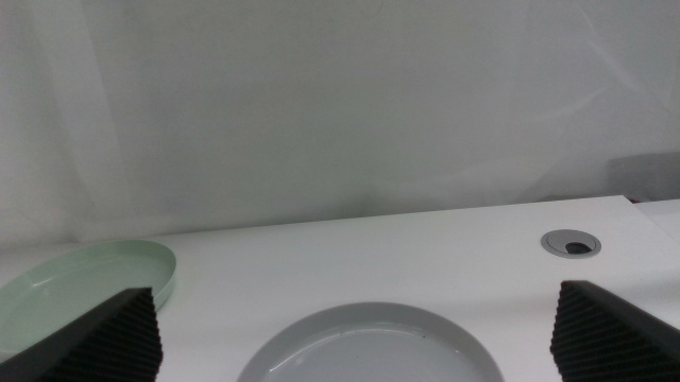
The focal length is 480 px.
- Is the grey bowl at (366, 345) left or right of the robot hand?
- Right.
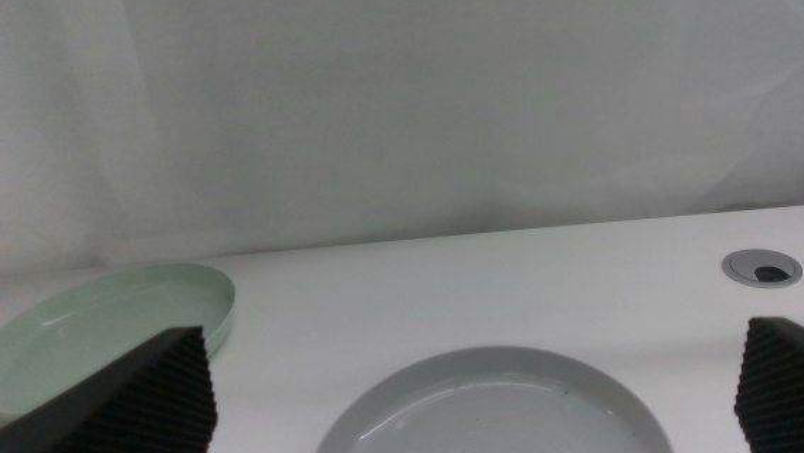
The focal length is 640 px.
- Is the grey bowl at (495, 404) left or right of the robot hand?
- Right.
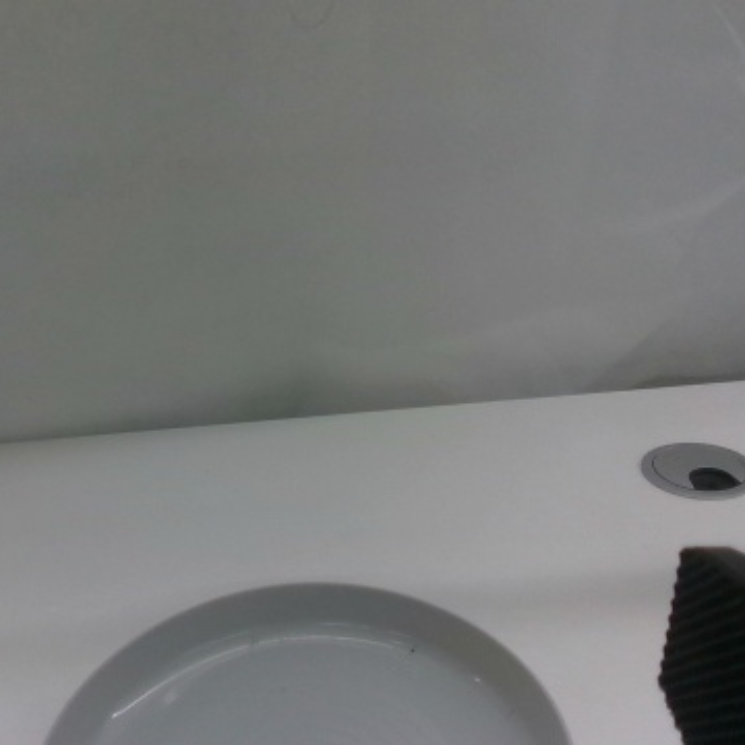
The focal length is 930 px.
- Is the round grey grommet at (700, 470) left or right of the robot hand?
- Right.
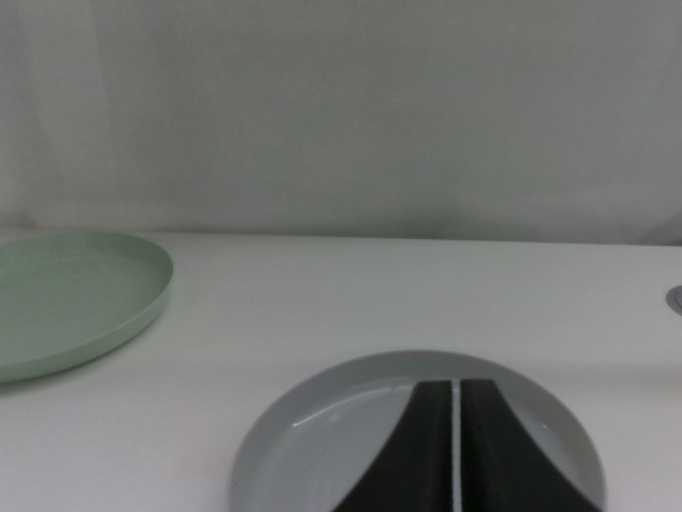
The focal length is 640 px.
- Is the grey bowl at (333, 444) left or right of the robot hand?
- Left.
